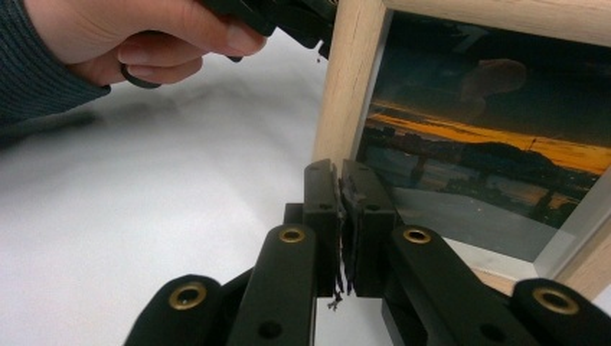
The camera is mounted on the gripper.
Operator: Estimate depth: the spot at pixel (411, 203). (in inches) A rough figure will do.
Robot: Depth: 5 inches.
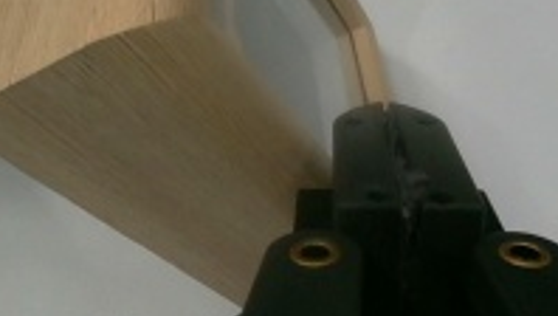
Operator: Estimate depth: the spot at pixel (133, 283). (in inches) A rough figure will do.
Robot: Depth: 7 inches.
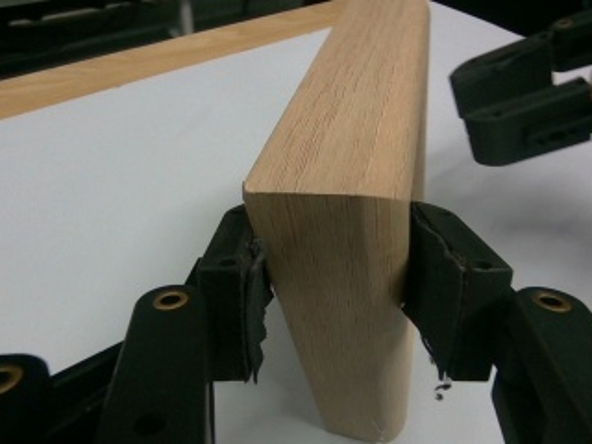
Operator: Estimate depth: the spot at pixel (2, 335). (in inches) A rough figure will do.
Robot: Depth: 7 inches.
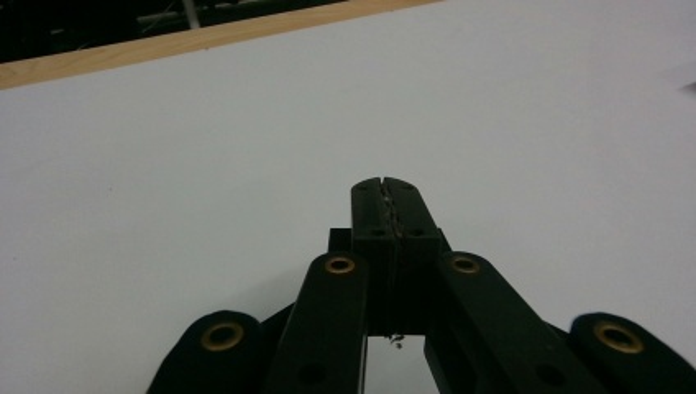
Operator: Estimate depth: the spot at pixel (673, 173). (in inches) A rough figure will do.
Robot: Depth: 9 inches.
